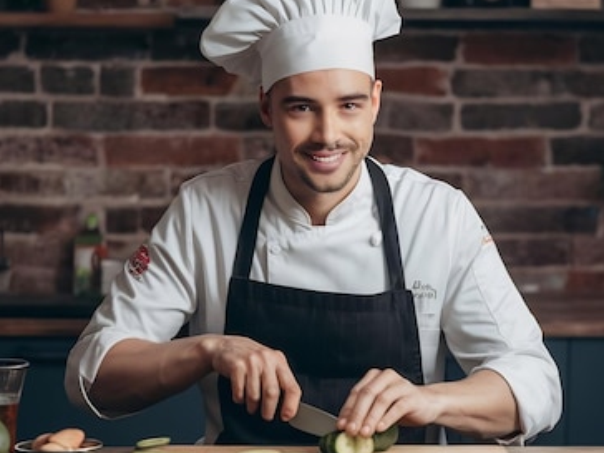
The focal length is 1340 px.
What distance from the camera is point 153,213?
3.94 meters

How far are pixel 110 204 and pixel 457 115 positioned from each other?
1049mm

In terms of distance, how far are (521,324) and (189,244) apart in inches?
24.9

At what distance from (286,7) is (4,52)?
1759mm

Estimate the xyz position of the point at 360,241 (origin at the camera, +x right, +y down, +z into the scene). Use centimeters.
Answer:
(11, 3, 252)

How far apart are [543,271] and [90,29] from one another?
1.50 metres

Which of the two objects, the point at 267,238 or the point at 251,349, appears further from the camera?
the point at 267,238

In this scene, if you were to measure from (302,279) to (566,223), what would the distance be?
5.42ft

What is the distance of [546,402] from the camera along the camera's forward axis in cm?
227

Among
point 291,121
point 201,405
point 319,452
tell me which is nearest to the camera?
point 319,452

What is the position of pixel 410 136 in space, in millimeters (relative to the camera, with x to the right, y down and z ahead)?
(318, -262, 3931)

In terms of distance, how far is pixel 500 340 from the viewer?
2.41 m

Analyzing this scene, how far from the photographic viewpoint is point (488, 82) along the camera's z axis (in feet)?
12.9

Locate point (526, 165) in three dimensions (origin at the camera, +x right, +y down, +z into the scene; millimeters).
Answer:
(662, -181, 3950)

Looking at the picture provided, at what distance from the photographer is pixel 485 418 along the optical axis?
2.20 meters

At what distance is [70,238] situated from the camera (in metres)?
3.95

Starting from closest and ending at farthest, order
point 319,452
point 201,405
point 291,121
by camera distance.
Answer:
point 319,452 → point 291,121 → point 201,405

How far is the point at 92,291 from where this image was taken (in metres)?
3.85

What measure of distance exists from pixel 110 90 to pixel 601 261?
5.03ft

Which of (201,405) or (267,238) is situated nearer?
(267,238)

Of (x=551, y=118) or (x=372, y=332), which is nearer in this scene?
(x=372, y=332)

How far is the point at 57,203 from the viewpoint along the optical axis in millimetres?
3942

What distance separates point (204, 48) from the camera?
2400 mm
